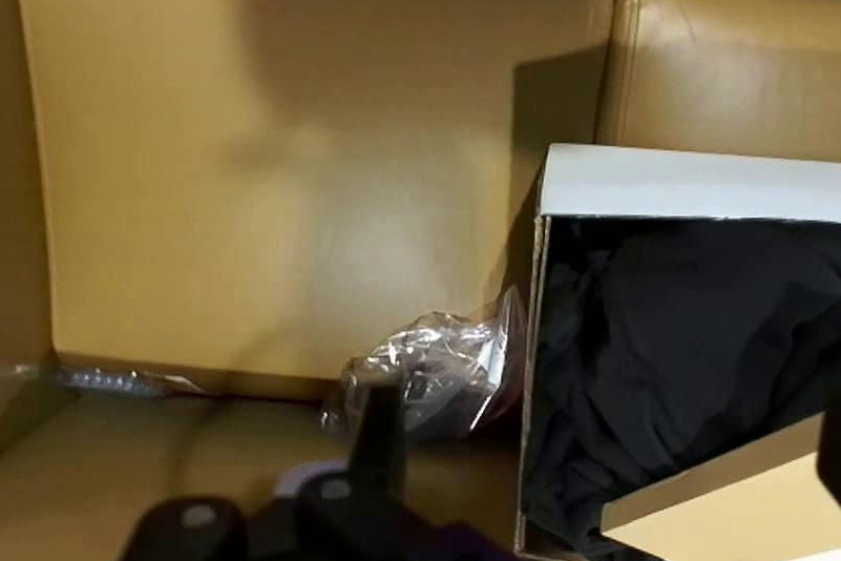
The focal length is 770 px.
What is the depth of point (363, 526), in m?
0.107
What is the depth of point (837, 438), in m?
0.156
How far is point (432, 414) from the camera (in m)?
0.823
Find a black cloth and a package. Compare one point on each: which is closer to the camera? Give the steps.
Black cloth: at (714, 320), depth ≈ 51.5 cm
Package: at (453, 354), depth ≈ 82.4 cm
Comparison: 51.5 < 82.4
Answer: black cloth
